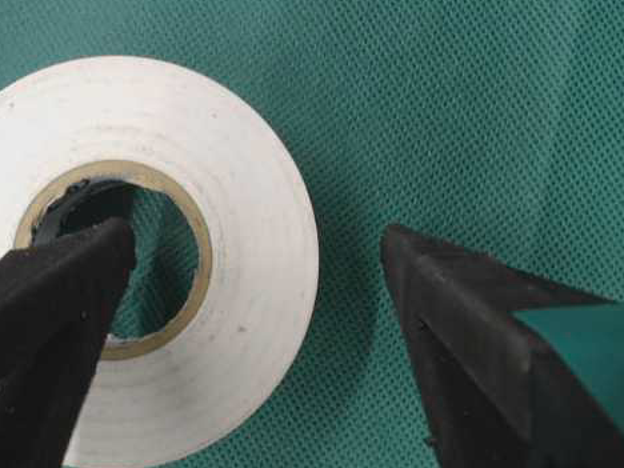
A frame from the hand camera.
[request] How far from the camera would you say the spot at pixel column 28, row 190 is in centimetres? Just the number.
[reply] 15.8
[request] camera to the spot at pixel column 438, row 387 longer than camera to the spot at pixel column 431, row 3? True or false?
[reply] false
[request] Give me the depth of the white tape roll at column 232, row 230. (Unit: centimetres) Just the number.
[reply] 15.9
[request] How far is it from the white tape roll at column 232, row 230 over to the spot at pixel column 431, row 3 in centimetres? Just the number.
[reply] 6.6
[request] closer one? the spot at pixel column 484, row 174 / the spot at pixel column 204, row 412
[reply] spot at pixel column 204, row 412
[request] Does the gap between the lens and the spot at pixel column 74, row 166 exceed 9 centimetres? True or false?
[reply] true
